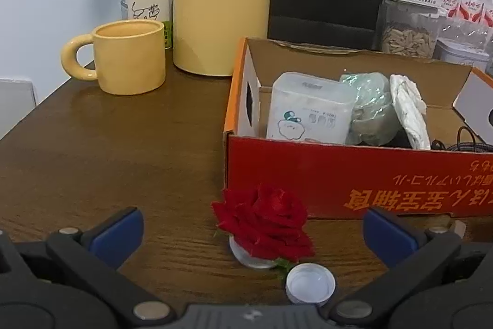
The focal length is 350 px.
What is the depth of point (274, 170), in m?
0.224
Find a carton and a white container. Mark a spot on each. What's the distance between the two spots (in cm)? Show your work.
Carton: pixel (336, 182), depth ≈ 22.9 cm
White container: pixel (311, 108), depth ≈ 25.1 cm
Gap in the image plane ≈ 5.3 cm
Depth gap = 25.1 - 22.9 = 2.2 cm
Total distance = sqrt(gap in the image plane^2 + depth gap^2) = sqrt(5.3^2 + 2.2^2) = 5.7 cm
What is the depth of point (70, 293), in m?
0.058
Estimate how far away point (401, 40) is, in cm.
55.1
